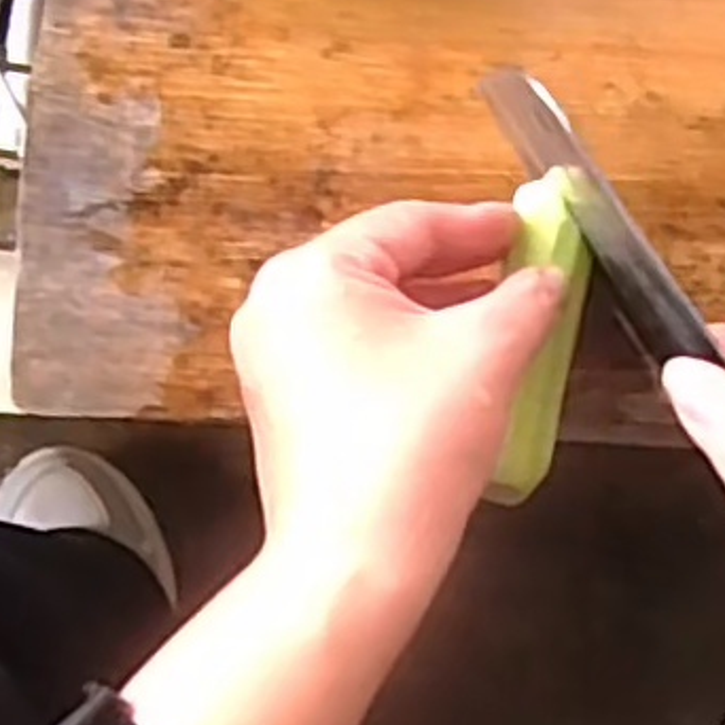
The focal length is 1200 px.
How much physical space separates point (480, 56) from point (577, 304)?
9.5cm

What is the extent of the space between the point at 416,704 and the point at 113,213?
1.375 feet

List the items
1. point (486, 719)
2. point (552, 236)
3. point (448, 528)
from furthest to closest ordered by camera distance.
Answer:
point (486, 719) > point (552, 236) > point (448, 528)

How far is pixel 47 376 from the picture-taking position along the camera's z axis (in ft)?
1.34

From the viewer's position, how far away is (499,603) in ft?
2.38

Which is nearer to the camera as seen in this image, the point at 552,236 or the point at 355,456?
the point at 355,456

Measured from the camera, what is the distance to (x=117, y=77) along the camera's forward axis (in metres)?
0.41

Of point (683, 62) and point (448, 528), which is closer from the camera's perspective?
point (448, 528)

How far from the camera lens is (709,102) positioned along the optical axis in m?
0.41

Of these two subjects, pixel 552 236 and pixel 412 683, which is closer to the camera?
pixel 552 236

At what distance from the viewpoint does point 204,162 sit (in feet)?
1.35

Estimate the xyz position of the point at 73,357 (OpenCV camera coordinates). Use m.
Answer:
(-0.093, -0.002, 0.408)

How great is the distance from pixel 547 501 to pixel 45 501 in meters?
0.28

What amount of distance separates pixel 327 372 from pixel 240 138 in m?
0.12

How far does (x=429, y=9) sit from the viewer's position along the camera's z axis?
0.41m

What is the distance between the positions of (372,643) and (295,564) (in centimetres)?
2.8

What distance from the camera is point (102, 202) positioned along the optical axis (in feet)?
1.34

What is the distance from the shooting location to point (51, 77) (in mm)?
412

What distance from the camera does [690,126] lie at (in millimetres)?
410

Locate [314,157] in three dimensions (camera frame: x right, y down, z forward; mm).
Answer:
(-16, -70, 410)

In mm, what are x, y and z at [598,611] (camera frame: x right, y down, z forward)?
(142, 149, 720)

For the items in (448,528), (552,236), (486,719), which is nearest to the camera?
(448,528)

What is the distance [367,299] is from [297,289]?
20mm
